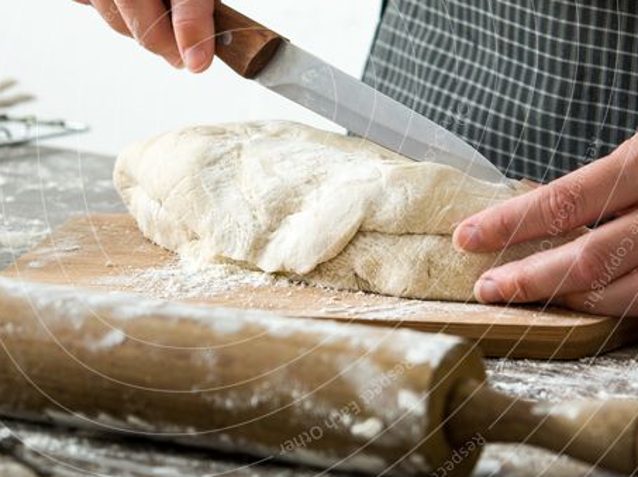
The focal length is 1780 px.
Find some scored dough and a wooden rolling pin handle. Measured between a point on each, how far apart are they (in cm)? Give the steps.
Scored dough: pixel (309, 206), depth: about 96.3 cm
Wooden rolling pin handle: pixel (602, 431), depth: about 72.1 cm
Offset across the image: about 13.9 cm
Depth offset = 96.3 - 72.1 = 24.2 cm
Total distance = sqrt(offset across the image^2 + depth offset^2) = sqrt(13.9^2 + 24.2^2) = 27.9 cm
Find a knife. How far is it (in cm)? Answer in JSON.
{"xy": [337, 94], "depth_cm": 97.1}
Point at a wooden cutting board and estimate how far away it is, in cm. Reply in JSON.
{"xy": [234, 287], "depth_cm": 94.4}
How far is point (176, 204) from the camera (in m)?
1.00
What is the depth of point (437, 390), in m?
0.73
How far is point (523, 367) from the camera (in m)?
0.87
